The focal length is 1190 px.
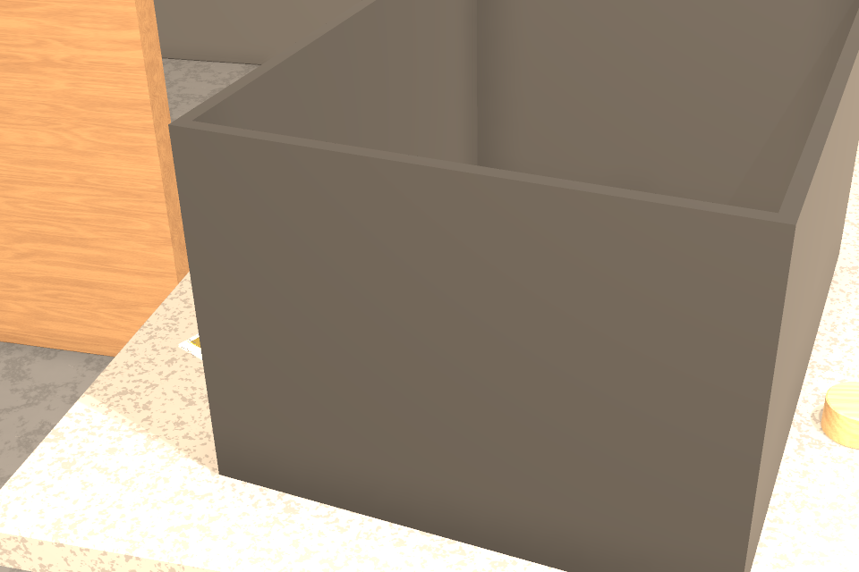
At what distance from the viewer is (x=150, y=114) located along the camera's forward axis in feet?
5.745

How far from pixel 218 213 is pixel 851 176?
19.00 inches

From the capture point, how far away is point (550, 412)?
57.3cm

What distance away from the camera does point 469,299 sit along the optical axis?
56.0 cm

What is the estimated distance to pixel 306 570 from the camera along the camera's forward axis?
0.624m

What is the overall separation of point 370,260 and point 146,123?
4.174 ft

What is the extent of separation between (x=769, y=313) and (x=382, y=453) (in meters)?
0.227

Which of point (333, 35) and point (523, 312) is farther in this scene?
point (333, 35)

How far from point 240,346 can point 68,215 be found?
1.342 m

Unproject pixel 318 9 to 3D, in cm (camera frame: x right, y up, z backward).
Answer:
(-29.2, 72.7, -311.6)

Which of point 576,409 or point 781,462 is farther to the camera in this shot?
point 781,462

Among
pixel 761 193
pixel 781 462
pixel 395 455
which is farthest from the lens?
pixel 761 193

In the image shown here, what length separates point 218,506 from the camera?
0.670 meters

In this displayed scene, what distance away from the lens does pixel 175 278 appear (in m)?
1.892

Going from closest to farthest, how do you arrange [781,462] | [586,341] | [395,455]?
[586,341]
[395,455]
[781,462]

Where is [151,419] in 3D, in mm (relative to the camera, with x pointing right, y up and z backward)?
(-174, -84, -742)

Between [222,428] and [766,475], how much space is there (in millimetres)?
297

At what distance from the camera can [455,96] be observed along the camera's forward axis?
2.978 feet

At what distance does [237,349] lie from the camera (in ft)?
2.094

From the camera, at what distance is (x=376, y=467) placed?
63.9 centimetres

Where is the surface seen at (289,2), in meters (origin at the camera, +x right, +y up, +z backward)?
(-0.369, 0.748, -3.126)

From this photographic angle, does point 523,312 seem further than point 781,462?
No

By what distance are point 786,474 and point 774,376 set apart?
18.5cm
